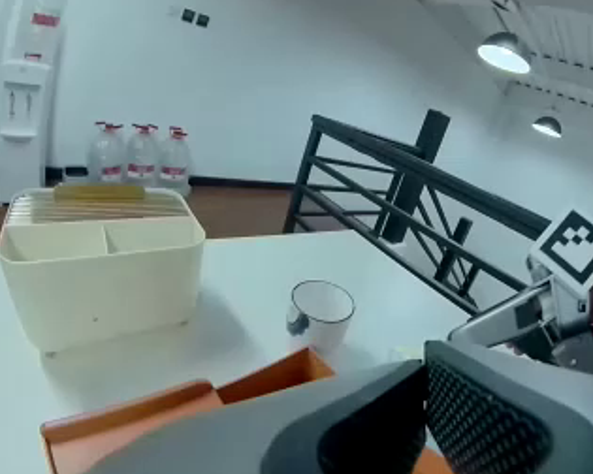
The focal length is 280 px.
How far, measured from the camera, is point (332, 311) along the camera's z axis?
14.82 inches

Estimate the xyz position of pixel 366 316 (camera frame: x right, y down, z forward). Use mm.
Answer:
(114, 141, 479)

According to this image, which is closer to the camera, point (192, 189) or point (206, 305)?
point (206, 305)

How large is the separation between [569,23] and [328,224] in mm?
3468

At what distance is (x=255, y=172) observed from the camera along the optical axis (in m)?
2.944

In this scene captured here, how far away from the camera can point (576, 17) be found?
1.251m

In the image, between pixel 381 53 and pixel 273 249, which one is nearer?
pixel 273 249

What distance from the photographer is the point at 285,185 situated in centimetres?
313.5

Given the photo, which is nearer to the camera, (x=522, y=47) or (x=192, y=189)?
(x=522, y=47)

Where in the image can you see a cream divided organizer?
[102,264]

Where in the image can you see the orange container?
(145, 418)

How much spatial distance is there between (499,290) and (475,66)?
3.404 metres

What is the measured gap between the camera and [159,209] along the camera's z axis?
0.391 m

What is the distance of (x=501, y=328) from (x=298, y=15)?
300.8cm

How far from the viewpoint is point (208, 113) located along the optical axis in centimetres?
252.4

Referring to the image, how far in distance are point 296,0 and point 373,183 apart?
200.8 centimetres

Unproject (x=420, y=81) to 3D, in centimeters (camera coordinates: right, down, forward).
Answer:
(145.3, -200.8, 305.6)

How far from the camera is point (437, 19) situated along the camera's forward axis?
2.684 meters

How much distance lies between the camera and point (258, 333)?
0.408m
